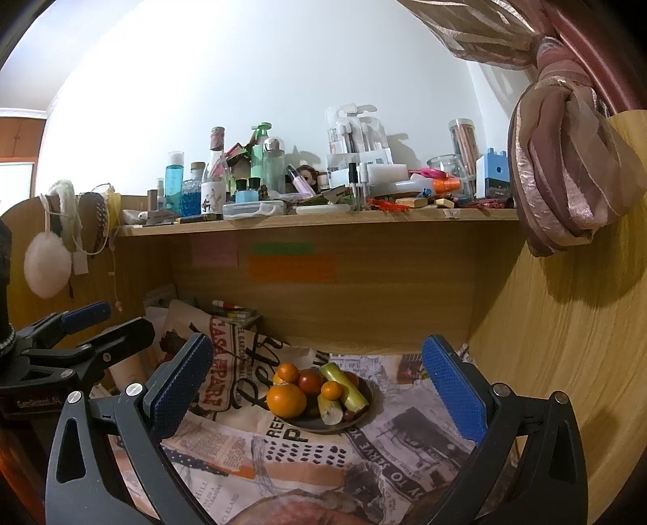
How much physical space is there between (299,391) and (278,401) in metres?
0.040

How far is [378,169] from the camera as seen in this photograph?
32.0cm

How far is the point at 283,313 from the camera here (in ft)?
1.912

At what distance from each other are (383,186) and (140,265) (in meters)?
0.575

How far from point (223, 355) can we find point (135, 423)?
1.633 ft

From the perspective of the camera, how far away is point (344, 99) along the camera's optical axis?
18.69 inches

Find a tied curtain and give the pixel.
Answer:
(566, 170)

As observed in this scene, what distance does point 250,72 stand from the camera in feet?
1.647

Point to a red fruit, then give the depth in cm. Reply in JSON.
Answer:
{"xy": [310, 381], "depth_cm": 39.7}

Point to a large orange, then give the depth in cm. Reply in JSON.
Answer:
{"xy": [286, 399], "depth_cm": 35.6}

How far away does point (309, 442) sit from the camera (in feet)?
1.051

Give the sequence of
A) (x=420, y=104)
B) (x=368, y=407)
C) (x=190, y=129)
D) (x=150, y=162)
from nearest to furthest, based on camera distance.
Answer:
(x=368, y=407) → (x=420, y=104) → (x=190, y=129) → (x=150, y=162)

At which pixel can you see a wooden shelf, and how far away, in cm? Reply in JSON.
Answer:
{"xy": [323, 220], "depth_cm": 30.6}

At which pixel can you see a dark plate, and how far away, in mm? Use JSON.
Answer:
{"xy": [364, 416], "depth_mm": 376}

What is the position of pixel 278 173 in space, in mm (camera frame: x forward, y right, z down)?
(423, -68, -168)

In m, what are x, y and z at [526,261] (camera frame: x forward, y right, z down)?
(0.263, 0.299, -0.008)

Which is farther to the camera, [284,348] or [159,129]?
[159,129]

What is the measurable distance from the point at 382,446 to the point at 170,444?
0.330 m

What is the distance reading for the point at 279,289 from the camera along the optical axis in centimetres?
57.4

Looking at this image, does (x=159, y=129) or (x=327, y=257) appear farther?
(x=159, y=129)

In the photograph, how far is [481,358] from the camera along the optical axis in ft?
1.297

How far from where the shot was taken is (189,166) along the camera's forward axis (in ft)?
1.911
